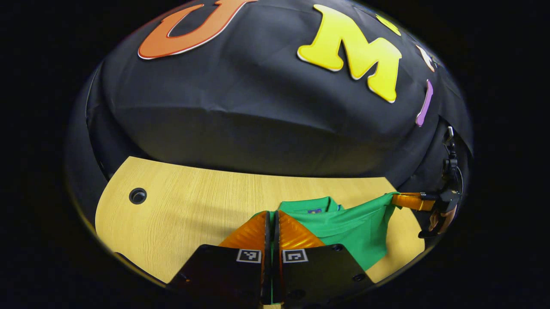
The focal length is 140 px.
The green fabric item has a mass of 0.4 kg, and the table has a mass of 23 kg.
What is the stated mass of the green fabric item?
0.4 kg
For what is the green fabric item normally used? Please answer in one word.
Wearing
depth of the collar at 311,204
(in centimetres) Format: JSON
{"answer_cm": 30.5}
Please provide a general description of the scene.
A green collared garment lies partly on a pale wood-grain table, with one side raised near an orange-tipped gripper at the right. Behind the table hangs a black cloth backdrop bearing large, colourful letters. The orange and black jaws of another gripper appear at the bottom of the view.
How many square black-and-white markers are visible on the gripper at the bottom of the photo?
Two markers
Could you tell me how far apart the collar at 311,204 and the table at 180,201 really are, in centimetres? Format: JSON
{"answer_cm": 29.6}
What is the distance between the camera and the table at 180,201, in centimetres? Format: JSON
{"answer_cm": 22.3}
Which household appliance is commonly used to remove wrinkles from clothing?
An iron
Check whether the distance from the camera to the green shirt at 348,225 exceeds 12 centimeters. Format: JSON
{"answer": true}
